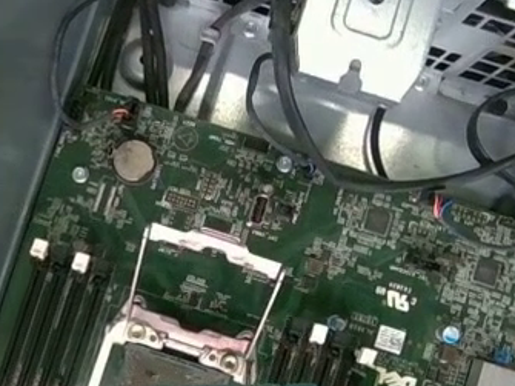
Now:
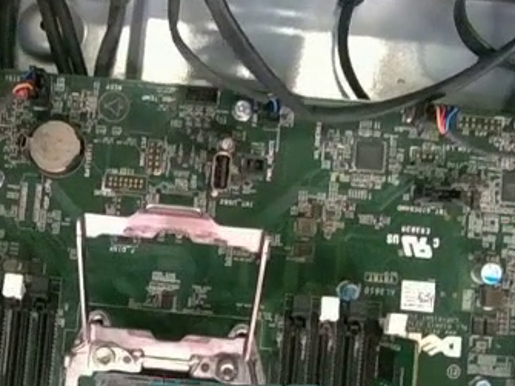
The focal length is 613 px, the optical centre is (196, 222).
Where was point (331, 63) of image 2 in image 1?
[363, 140]
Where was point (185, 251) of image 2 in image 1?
[216, 264]
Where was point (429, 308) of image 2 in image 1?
[397, 350]
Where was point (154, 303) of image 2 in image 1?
[184, 299]
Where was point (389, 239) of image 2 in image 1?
[378, 290]
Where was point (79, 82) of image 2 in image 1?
[162, 113]
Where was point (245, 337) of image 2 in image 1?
[249, 341]
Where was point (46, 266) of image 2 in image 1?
[106, 252]
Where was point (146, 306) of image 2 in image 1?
[177, 300]
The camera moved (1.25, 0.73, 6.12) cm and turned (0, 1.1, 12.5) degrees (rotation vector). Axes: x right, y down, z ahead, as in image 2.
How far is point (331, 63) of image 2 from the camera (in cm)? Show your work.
Match in image 1: (363, 140)
Lens distortion: small
With the camera's turn undone = (363, 140) rotated by (0, -1.1, -12.5) degrees = (329, 108)
Disparity in y = 108 - 63 = 45 px
Pixels from centre = 108 - 222 = -114 px
Depth = (focal length × move down - pixels from centre × move ahead) / disparity = (613 × 0.73 - (-114) × 6.12) / 45 = (447.49 - (-697.68)) / 45 = 1145.17 / 45 = 25.4 cm
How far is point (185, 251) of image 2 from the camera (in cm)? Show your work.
Match in image 1: (216, 264)
Lens distortion: small
With the camera's turn undone = (216, 264) rotated by (0, -1.1, -12.5) degrees = (213, 260)
Disparity in x = 213 - 185 = 28 px
Pixels from centre = 213 - 196 = 17 px
Depth = (focal length × move right - pixels from centre × move ahead) / disparity = (613 × 1.25 - 17 × 6.12) / 28 = (766.25 - 104.04) / 28 = 662.21 / 28 = 23.7 cm
